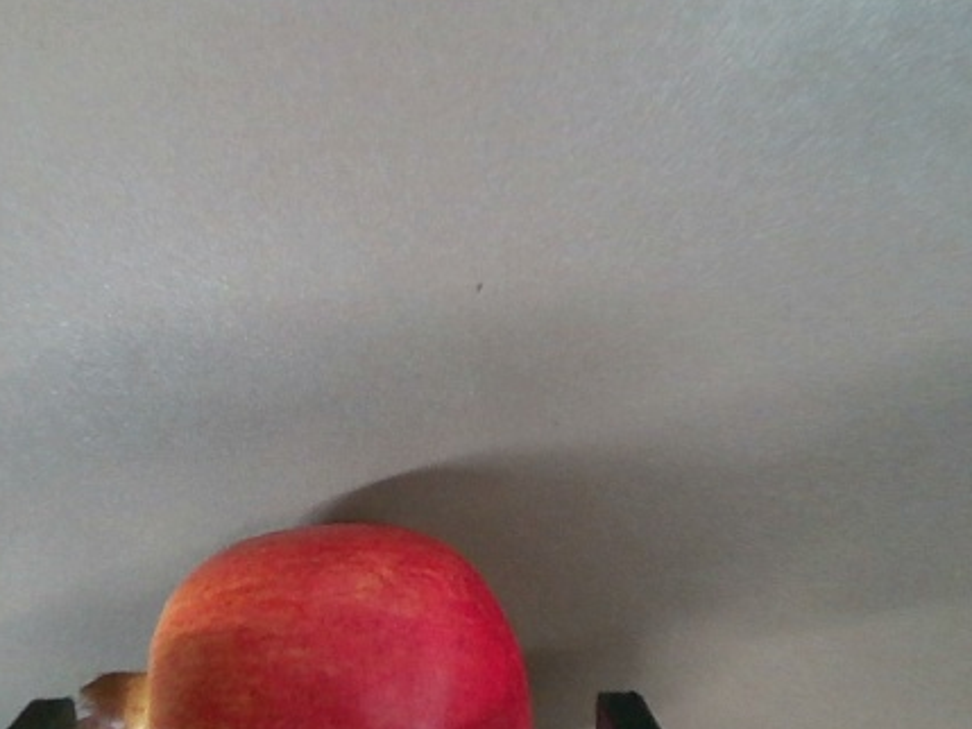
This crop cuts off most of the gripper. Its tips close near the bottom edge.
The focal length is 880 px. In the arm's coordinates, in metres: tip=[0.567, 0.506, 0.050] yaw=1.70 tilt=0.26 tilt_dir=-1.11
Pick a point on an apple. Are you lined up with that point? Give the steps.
Apple: at (334, 723)
Going straight down, the gripper lands at: (339, 714)
Offset right in the image ≈ 0.004 m
Offset up in the image ≈ 0.007 m
Image right, in the arm's axes = (cos(yaw), sin(yaw)) = (cos(1.70), sin(1.70)) = (-0.129, 0.992)
Image up, in the arm's axes = (-sin(yaw), cos(yaw)) = (-0.992, -0.129)
Move = offset right × image right + offset up × image up = 0.004 × (-0.129, 0.992) + 0.007 × (-0.992, -0.129) = (-0.007, 0.003) m
Target = tip + move = (0.567, 0.506) + (-0.007, 0.003) = (0.560, 0.509) m
Length of the move = √((-0.007)² + 0.003²) = 0.008 m
Lined up (within 0.02 m)? 0.008 < 0.02, so yes
